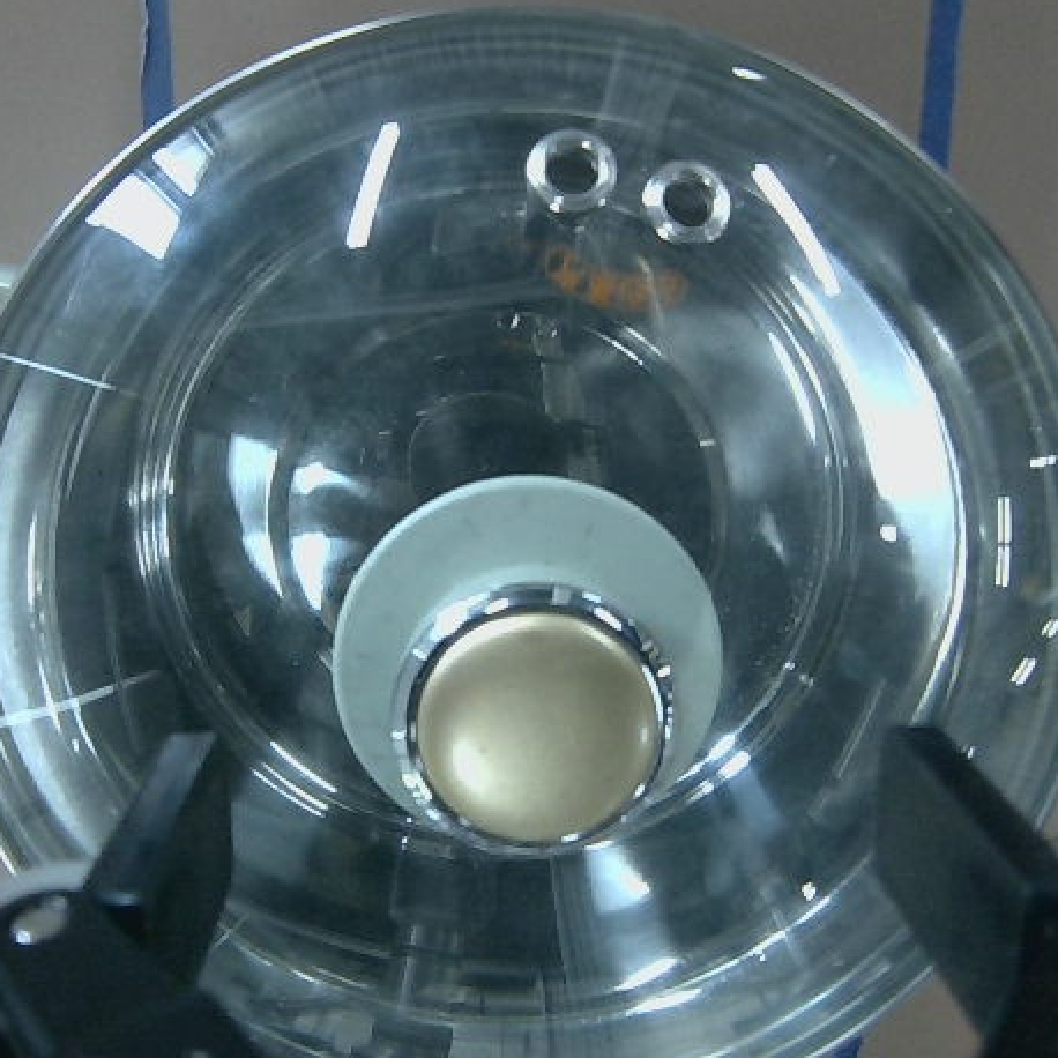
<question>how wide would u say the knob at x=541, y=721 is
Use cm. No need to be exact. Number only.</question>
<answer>4</answer>
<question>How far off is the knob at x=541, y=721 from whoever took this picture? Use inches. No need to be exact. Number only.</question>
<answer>6</answer>
